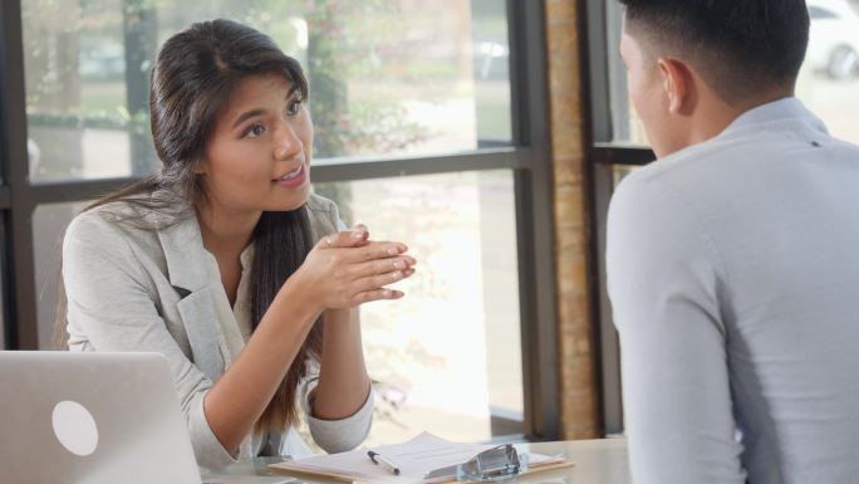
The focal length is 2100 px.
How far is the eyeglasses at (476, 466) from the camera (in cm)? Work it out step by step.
Edges: (427, 480), (528, 454)
Physical span across the view ≈ 14.0 cm
Span in pixels = √((528 - 427)² + (480 - 454)²) = 104 px
Depth = focal length · physical span / span in pixels = 2100 · 14.0 / 104 = 282.7 cm
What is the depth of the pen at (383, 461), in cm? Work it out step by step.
Edges: (366, 450), (399, 475)
Physical span across the view ≈ 5.5 cm
Span in pixels = √((399 - 366)² + (475 - 450)²) = 41 px
Depth = focal length · physical span / span in pixels = 2100 · 5.5 / 41 = 281.7 cm
